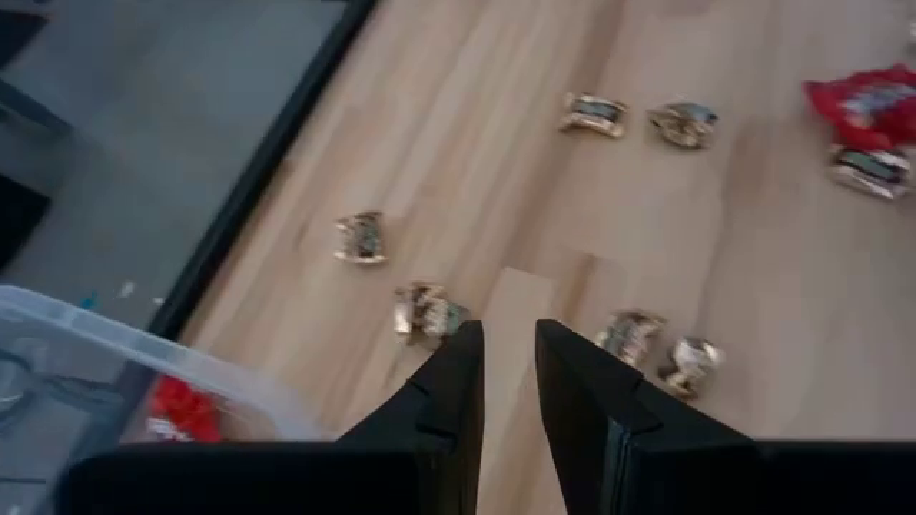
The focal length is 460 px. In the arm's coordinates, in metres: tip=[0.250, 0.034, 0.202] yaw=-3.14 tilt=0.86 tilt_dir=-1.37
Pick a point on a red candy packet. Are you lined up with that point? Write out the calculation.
Red candy packet: at (866, 100)
Spot straight below the gripper: (551, 444)
Error right in the picture ≈ 0.225 m
Error up in the picture ≈ 0.201 m
Picture right, in the arm's axes = (cos(yaw), sin(yaw)) = (cos(-3.14), sin(-3.14)) = (-1.000, -0.002)
Picture up, in the arm's axes = (-sin(yaw), cos(yaw)) = (0.002, -1.000)
Move = error right × picture right + error up × picture up = 0.225 × (-1.000, -0.002) + 0.201 × (0.002, -1.000) = (-0.225, -0.201) m
Goal = tip + move = (0.250, 0.034) + (-0.225, -0.201) = (0.025, -0.167) m
Length of the move = √((-0.225)² + (-0.201)²) = 0.302 m
Lined up (within 0.02 m)? 0.302 ≥ 0.02, so no
